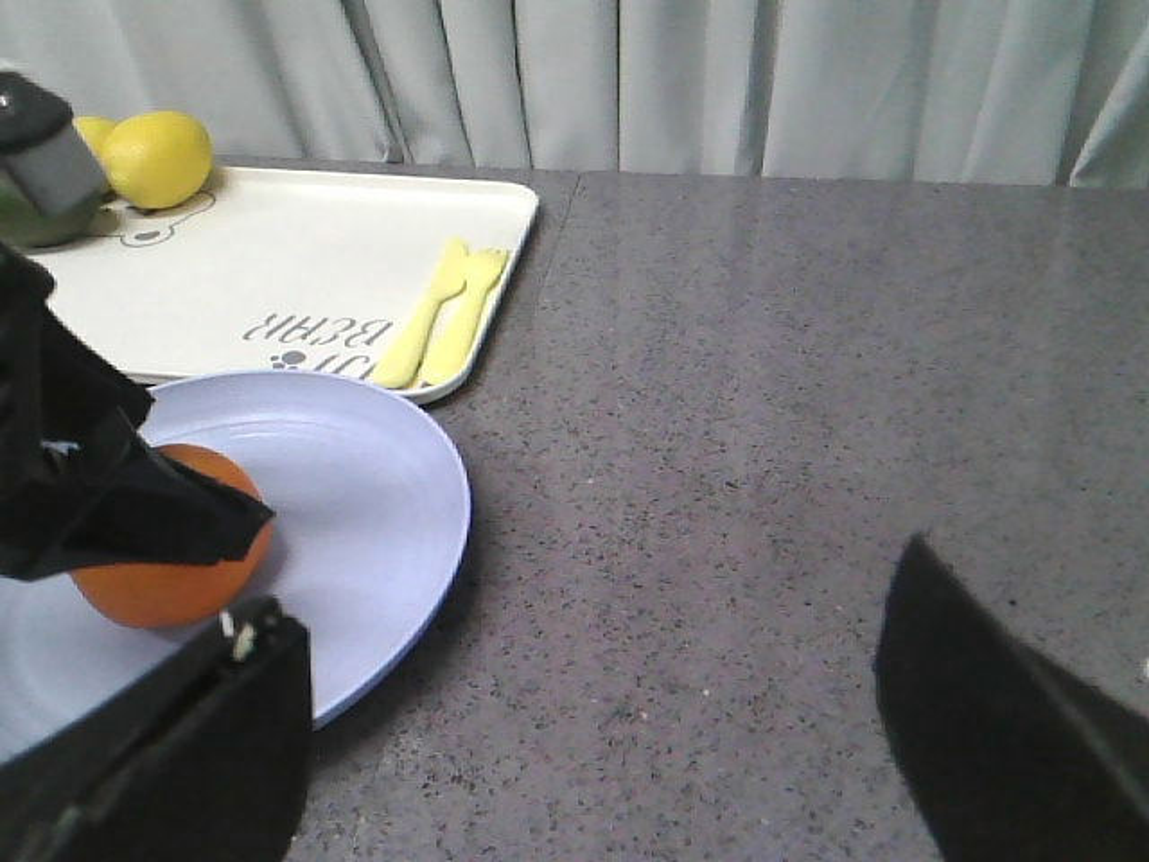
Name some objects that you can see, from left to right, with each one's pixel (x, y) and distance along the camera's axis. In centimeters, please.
yellow lemon: [94, 130], 64.1 cm
yellow lemon: [153, 160], 62.8 cm
white tray: [263, 268], 58.8 cm
white plate: [370, 498], 41.3 cm
yellow plastic utensil: [397, 367], 48.9 cm
yellow plastic utensil: [446, 358], 49.4 cm
grey curtain: [1042, 92], 62.8 cm

